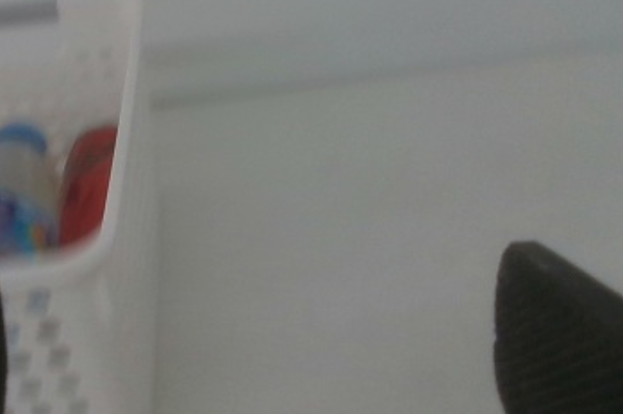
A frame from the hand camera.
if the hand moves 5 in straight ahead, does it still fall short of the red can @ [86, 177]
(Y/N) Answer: Y.
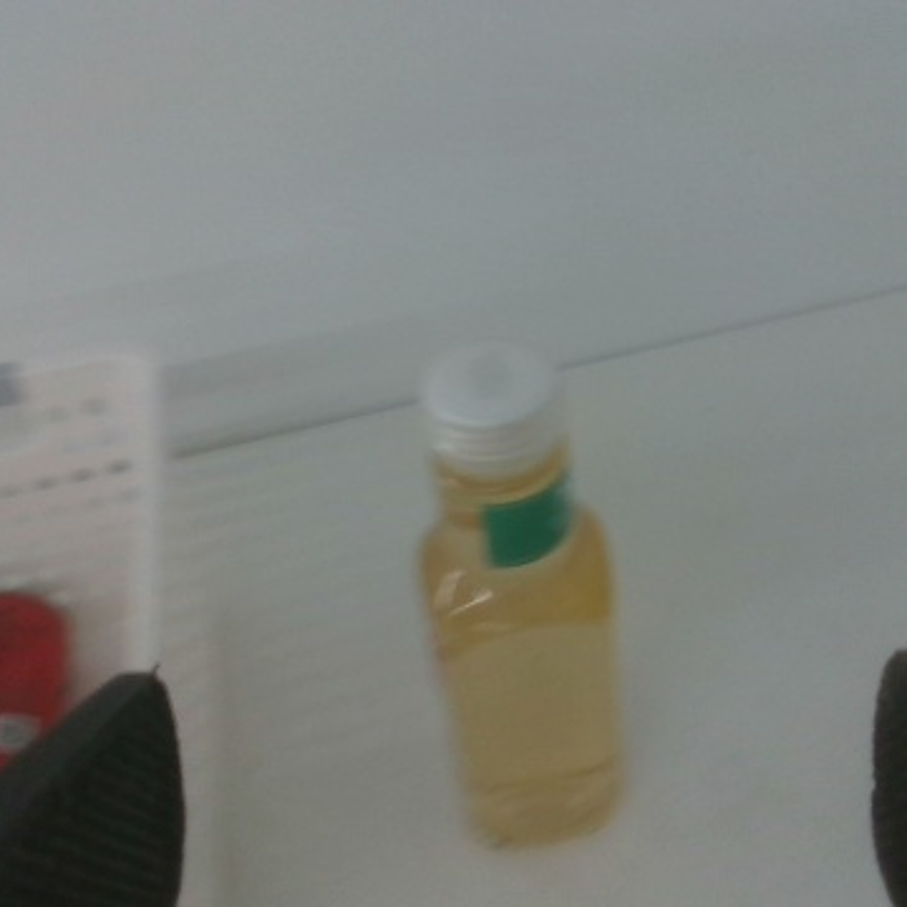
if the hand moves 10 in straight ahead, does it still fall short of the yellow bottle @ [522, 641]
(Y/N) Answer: N.
